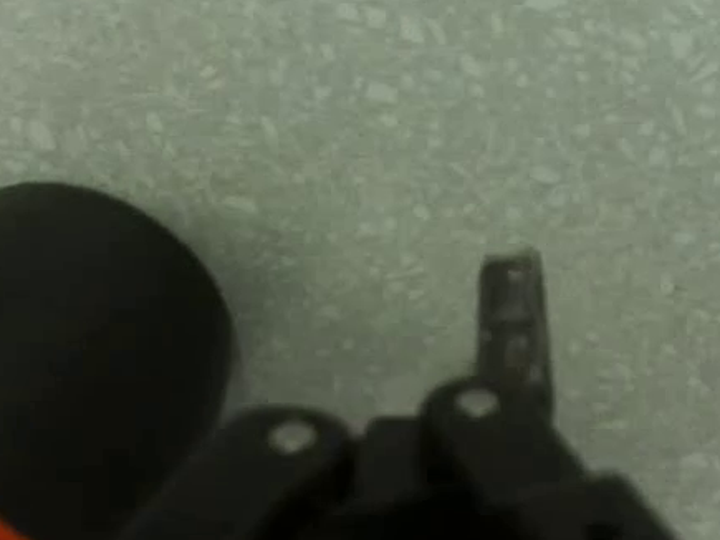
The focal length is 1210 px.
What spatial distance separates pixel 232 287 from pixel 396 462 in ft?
0.498

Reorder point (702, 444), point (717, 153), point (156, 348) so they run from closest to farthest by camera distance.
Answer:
1. point (717, 153)
2. point (156, 348)
3. point (702, 444)

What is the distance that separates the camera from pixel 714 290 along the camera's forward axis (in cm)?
24.0

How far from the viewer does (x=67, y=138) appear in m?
0.260

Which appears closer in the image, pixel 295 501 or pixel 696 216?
pixel 295 501

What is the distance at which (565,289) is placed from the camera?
0.817ft

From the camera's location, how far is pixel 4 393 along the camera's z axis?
212 millimetres

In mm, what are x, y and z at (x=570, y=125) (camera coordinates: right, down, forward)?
(40, -27, 225)

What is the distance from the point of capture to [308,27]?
0.746 feet

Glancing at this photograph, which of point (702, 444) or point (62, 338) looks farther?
point (702, 444)

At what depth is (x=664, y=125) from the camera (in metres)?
0.220

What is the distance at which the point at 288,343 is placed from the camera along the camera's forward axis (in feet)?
0.915

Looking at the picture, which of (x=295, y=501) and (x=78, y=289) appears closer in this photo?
(x=295, y=501)

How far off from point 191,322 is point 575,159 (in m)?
0.086

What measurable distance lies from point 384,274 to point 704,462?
8.3cm

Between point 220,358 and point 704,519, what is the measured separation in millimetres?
116

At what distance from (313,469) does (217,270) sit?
16.0 cm

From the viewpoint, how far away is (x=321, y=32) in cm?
22.8

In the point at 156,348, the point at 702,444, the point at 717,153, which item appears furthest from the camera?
the point at 702,444

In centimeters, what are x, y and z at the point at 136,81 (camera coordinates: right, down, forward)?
(-4.4, -3.8, 24.6)

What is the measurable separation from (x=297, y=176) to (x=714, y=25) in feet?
0.295

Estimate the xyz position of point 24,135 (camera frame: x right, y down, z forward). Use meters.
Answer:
(-0.070, -0.029, 0.262)

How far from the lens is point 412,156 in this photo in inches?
9.43
